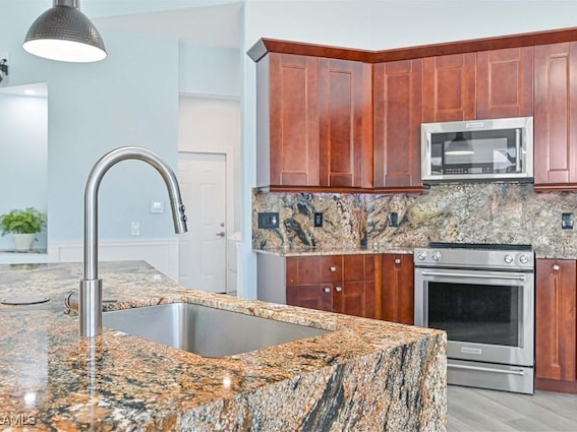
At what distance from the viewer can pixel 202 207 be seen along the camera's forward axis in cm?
683

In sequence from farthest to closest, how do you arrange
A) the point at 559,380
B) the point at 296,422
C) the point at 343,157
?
1. the point at 343,157
2. the point at 559,380
3. the point at 296,422

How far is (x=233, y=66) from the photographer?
5.98 meters

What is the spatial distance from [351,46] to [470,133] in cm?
137

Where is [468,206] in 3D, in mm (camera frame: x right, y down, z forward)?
(1454, -74, 4169)

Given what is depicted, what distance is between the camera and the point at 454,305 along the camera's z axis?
11.7ft

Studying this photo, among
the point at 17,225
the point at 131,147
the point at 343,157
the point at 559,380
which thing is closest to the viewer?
the point at 131,147

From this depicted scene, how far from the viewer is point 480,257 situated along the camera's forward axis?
349 centimetres

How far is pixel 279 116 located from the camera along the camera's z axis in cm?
400

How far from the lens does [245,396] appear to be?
2.38ft

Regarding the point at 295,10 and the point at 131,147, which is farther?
the point at 295,10

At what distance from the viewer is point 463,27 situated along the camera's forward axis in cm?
436

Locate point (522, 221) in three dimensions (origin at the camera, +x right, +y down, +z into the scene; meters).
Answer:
(1.80, 0.04, 3.97)

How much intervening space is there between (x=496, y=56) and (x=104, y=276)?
10.4 feet

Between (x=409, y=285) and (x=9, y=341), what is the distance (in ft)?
10.0

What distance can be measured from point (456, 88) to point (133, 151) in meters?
3.35

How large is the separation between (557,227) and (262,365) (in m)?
3.63

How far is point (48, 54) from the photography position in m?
2.67

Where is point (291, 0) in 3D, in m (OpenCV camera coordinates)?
(0.03, -1.84, 4.40)

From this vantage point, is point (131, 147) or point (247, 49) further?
point (247, 49)

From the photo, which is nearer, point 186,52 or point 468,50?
point 468,50

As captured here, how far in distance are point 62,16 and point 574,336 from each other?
3.52m

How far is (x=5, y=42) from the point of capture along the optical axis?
16.2 feet
